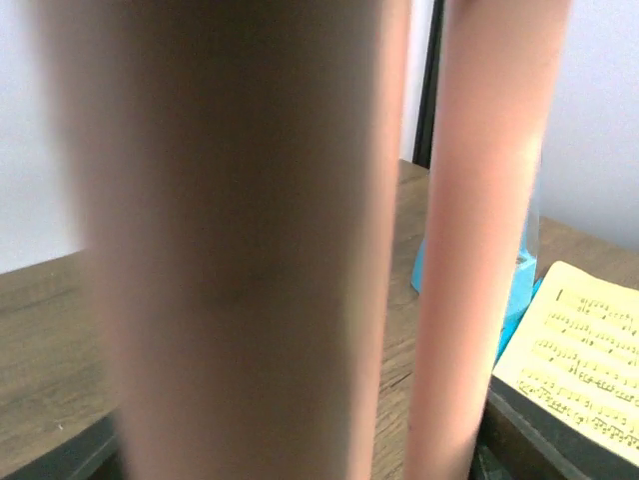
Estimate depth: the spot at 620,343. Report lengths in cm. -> 38.0 cm
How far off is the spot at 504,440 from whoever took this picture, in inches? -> 2.6 in
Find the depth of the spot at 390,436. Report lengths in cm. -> 30.2 cm
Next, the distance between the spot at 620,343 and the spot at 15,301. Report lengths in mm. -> 643 mm
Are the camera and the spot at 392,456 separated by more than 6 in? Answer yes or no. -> Yes
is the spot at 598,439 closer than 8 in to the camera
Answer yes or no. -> No
